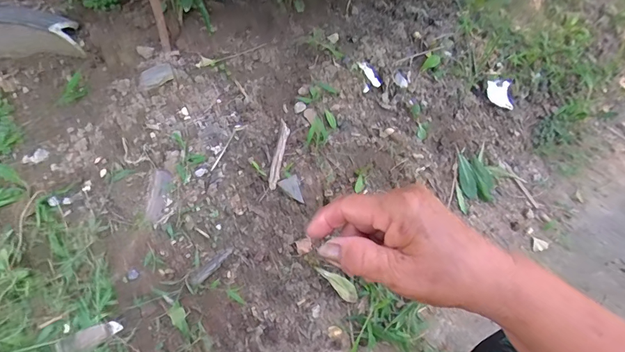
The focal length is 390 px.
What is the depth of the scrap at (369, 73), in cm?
83.8
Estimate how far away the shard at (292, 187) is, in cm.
68.4
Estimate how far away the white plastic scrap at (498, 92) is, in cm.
98.9
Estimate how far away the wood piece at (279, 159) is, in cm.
69.5
